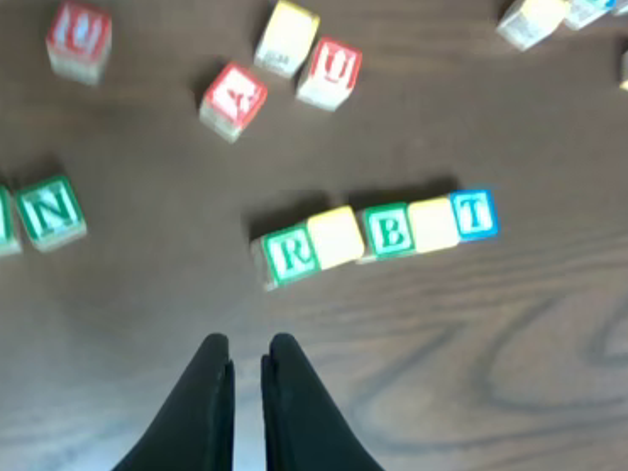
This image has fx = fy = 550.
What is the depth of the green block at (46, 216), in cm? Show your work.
Real size ≈ 2.9 cm
Opposite edges: (26, 225), (77, 203)
Apparent size = √((77 - 26)² + (225 - 203)²) = 56 px
Depth = focal length × real size / apparent size = 550 × 2.9 / 56 = 28.5 cm
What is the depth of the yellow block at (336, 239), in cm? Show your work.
Real size ≈ 3.2 cm
Opposite edges: (327, 211), (345, 263)
Apparent size = √((345 - 327)² + (263 - 211)²) = 55 px
Depth = focal length × real size / apparent size = 550 × 3.2 / 55 = 32.0 cm
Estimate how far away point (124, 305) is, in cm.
32.3
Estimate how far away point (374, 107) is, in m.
0.390
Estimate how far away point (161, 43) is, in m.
0.367
